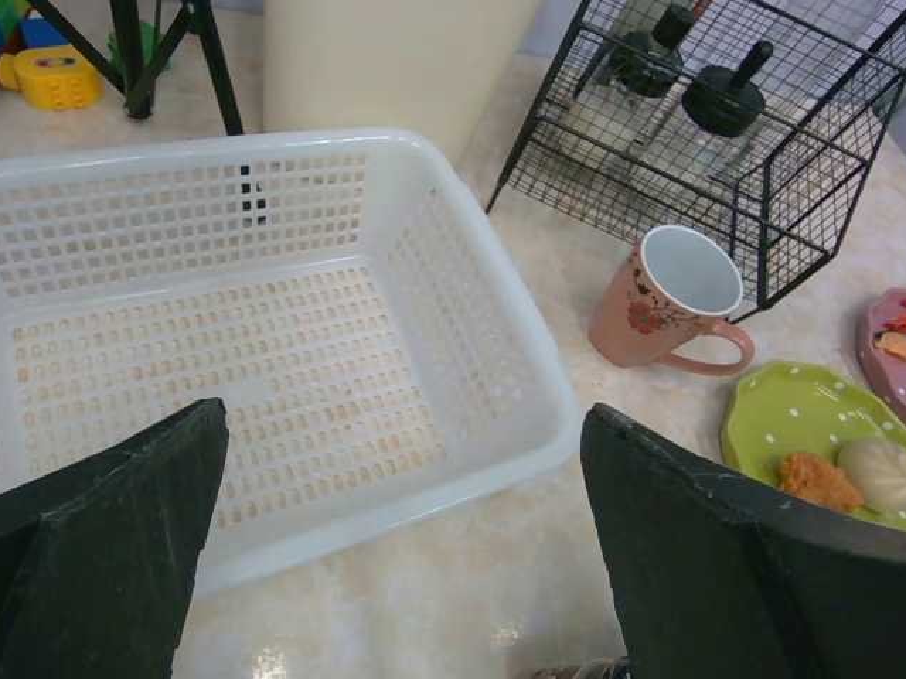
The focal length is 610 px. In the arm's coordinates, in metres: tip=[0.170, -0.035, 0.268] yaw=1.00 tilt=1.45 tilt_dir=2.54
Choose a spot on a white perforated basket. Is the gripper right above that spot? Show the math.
White perforated basket: pixel (184, 326)
Where the gripper would land: (303, 606)
Error right in the image: about -0.099 m
Error up in the image: about 0.179 m
Image right, in the arm's axes = (cos(yaw), sin(yaw)) = (cos(1.00), sin(1.00)) = (0.540, 0.841)
Image up, in the arm's axes = (-sin(yaw), cos(yaw)) = (-0.841, 0.540)
Move = error right * image right + error up * image up = -0.099 * (0.540, 0.841) + 0.179 * (-0.841, 0.540) = (-0.204, 0.013) m
New position = tip + move = (0.170, -0.035) + (-0.204, 0.013) = (-0.034, -0.022) m
Distance to move = sqrt((-0.204)^2 + 0.013^2) = 0.204 m
Lined up (within 0.02 m)? 0.204 >= 0.02, so no
